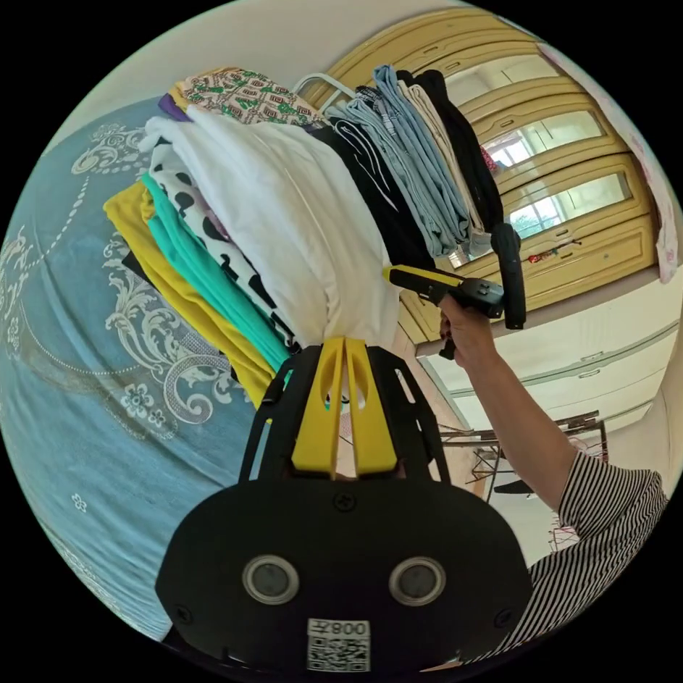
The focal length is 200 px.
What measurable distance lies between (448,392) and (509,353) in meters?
1.083

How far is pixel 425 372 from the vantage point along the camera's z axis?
2416 millimetres

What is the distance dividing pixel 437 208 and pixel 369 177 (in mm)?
194

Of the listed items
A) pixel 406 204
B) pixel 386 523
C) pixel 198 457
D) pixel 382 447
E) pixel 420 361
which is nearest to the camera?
pixel 386 523

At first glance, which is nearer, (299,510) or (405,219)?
(299,510)

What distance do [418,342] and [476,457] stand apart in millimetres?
3030

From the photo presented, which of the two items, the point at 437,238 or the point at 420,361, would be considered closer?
the point at 437,238

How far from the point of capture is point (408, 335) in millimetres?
2430

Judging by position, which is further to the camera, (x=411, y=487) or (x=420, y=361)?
(x=420, y=361)

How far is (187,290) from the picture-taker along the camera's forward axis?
0.750ft

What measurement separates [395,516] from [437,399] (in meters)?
2.805

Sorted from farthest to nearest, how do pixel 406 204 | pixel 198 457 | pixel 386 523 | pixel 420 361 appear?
pixel 420 361 → pixel 406 204 → pixel 198 457 → pixel 386 523

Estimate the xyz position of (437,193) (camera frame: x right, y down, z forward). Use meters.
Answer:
(0.234, -0.367, 0.390)

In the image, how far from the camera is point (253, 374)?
26.6 cm

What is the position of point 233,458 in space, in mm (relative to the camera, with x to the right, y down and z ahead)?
(-181, 194, 276)

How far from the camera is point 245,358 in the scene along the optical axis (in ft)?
0.839

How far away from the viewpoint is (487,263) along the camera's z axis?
1261 millimetres

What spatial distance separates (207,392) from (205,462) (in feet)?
0.383

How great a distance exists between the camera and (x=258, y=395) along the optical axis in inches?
10.63

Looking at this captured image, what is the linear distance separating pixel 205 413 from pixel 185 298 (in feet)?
0.595

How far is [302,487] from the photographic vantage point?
49 mm

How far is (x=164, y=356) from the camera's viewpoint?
255 millimetres

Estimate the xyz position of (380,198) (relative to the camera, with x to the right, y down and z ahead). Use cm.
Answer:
(10.2, -37.8, 45.4)
